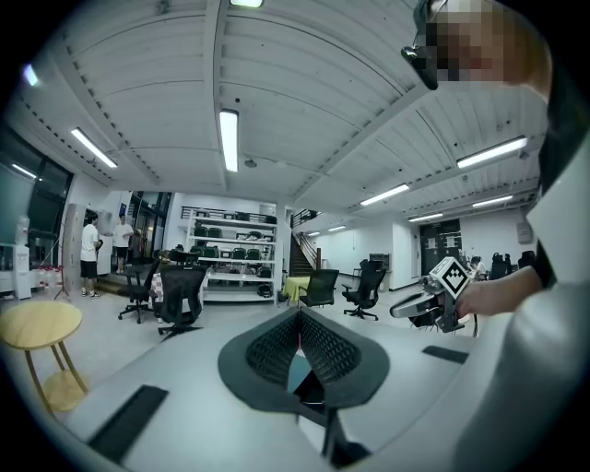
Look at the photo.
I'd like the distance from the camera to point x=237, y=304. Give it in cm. It's 280 cm away.
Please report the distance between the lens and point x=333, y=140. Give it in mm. Its depth is about 1851 mm.
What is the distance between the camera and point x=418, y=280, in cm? 484 cm.
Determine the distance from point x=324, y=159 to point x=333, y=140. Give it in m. They're about 0.49 m apart.
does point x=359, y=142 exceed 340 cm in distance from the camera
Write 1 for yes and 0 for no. 0
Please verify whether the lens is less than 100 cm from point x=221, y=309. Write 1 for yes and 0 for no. 0
